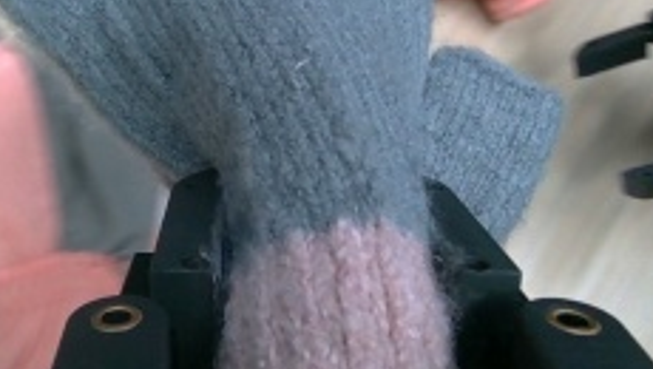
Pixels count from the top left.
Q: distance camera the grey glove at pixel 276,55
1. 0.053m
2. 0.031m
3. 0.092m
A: 3
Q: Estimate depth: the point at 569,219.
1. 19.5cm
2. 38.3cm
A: 2
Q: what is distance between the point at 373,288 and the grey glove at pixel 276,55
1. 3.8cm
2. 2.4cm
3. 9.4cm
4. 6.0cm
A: 1
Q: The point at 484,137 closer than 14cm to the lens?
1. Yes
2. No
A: 1
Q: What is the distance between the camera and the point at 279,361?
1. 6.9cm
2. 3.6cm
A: 1
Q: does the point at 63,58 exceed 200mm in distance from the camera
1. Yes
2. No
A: 2
